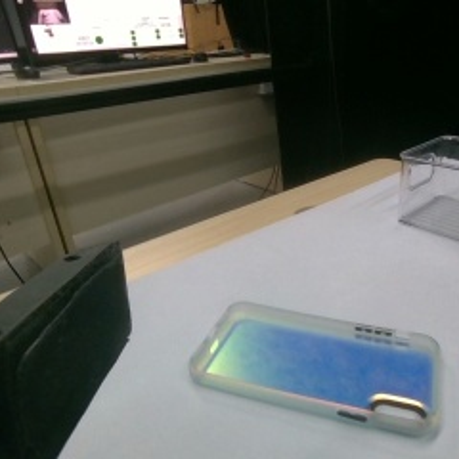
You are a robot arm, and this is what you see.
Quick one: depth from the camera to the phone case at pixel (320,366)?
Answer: About 25.9 centimetres
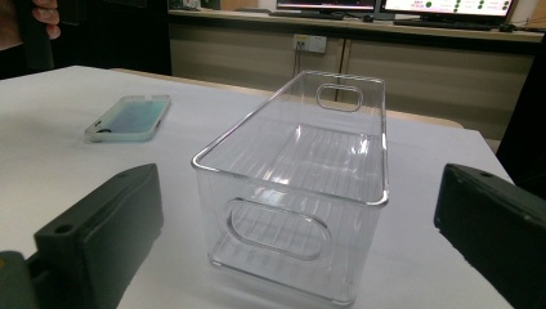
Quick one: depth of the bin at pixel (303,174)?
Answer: About 27.5 centimetres
